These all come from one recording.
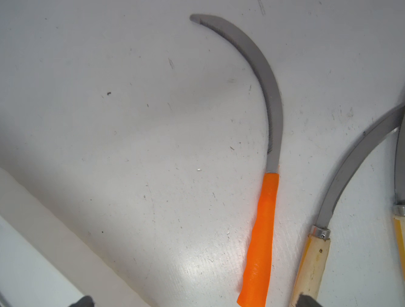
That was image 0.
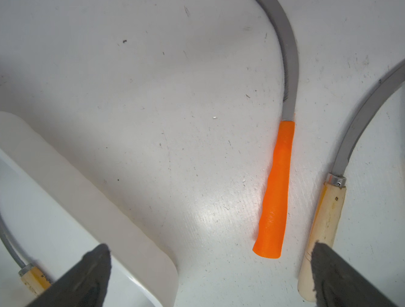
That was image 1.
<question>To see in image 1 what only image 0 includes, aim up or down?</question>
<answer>up</answer>
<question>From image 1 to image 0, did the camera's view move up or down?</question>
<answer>up</answer>
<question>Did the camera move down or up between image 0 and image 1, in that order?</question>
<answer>down</answer>
